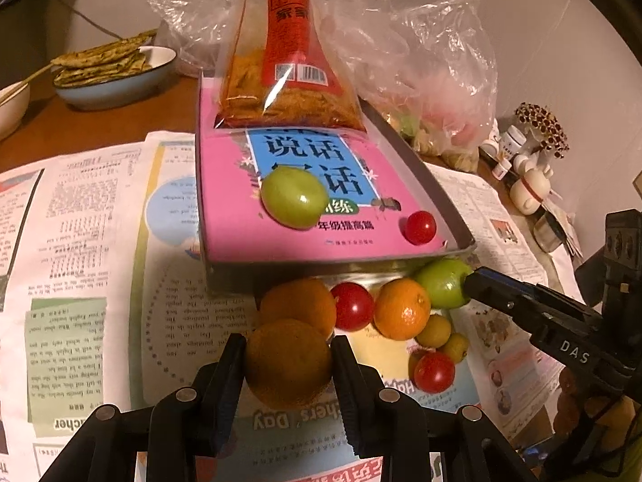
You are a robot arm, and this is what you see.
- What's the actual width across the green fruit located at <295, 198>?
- about 46 mm
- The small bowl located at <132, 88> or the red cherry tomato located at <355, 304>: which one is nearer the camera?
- the red cherry tomato
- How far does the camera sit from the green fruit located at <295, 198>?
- about 174 mm
